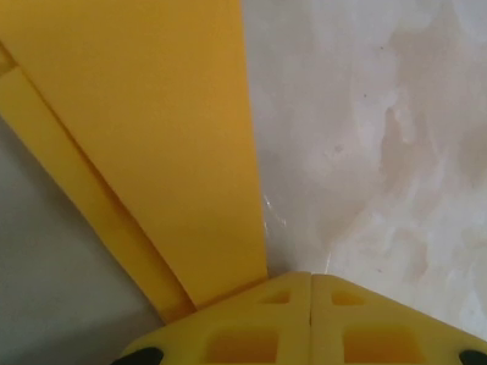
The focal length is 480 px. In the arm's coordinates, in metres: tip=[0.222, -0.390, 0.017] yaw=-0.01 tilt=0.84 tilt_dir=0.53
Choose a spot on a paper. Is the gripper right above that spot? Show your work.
Paper: at (108, 10)
Where the gripper would land: (298, 293)
Gap right in the image: about -0.039 m
Gap up in the image: about 0.052 m
Image right, in the arm's axes = (cos(yaw), sin(yaw)) = (cos(-0.01), sin(-0.01)) = (1.000, -0.010)
Image up, in the arm's axes = (-sin(yaw), cos(yaw)) = (0.010, 1.000)
Move = gap right * image right + gap up * image up = -0.039 * (1.000, -0.010) + 0.052 * (0.010, 1.000) = (-0.038, 0.052) m
Target = tip + move = (0.222, -0.390) + (-0.038, 0.052) = (0.184, -0.338) m
Distance to move = sqrt((-0.038)^2 + 0.052^2) = 0.064 m
Lined up (within 0.02 m)? 0.064 >= 0.02, so no
